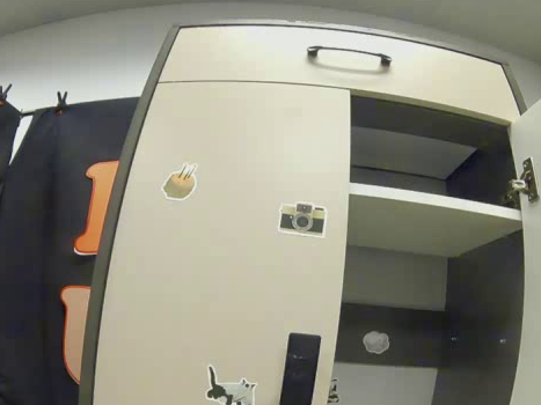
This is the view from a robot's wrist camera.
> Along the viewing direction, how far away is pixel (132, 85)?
Around 125.7 cm
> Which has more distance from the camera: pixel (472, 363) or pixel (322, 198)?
Pixel (472, 363)
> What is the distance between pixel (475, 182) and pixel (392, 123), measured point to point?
Around 19.7 cm
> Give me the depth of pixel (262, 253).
Around 38.1 cm
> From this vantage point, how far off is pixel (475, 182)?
Around 57.3 cm
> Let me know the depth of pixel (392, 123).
Around 52.3 cm
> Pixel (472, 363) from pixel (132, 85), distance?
Around 138.1 cm
